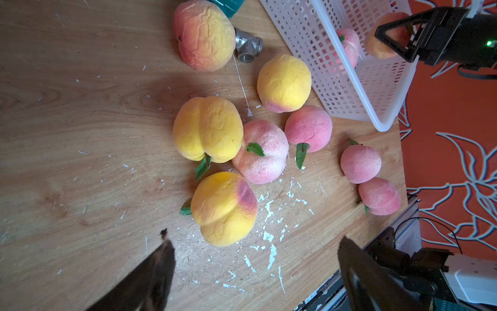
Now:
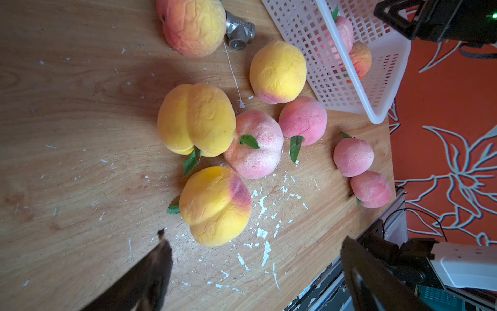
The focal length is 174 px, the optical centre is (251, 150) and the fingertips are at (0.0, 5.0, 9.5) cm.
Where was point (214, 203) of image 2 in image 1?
[222, 205]
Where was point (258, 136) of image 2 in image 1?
[263, 144]
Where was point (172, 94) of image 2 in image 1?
[186, 107]
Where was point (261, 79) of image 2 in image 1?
[268, 90]
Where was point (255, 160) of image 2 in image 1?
[261, 166]
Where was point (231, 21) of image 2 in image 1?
[240, 36]
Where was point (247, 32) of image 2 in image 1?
[255, 46]
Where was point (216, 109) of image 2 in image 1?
[225, 120]
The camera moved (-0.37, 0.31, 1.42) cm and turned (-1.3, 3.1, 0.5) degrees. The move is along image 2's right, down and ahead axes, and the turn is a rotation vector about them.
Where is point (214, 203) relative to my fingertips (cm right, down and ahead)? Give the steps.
Match in image 1: (222, 205)
Lens distortion: small
Without the rotation = (222, 205) rotated by (1.3, -3.1, -0.5) degrees = (213, 202)
Parallax in x = 213 − 214 = -1 px, too small to triangulate
Depth ≈ 17.0 cm
Right of the camera ≈ -3.6 cm
Down from the camera ≈ 4.8 cm
From the fingertips = (right, down, depth) − fingertips = (-3.6, 4.8, 17.0) − (0.0, 5.0, 9.5) = (-3.6, -0.2, 7.5) cm
Between the fingers? no
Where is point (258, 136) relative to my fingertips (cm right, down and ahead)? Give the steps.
Match in image 1: (263, 144)
Lens distortion: small
Without the rotation = (263, 144) rotated by (1.3, -3.1, -0.5) degrees = (254, 140)
Parallax in x = 254 − 258 = -4 px, too small to triangulate
Depth ≈ 19.8 cm
Right of the camera = (x − centre x) × depth / focal length = (258 − 251) × 19.8 / 174 = 0.8 cm
Down from the camera = (y − centre y) × depth / focal length = (136 − 150) × 19.8 / 174 = -1.6 cm
From the fingertips = (right, down, depth) − fingertips = (0.8, -1.6, 19.8) − (0.0, 5.0, 9.5) = (0.8, -6.6, 10.3) cm
Between the fingers? no
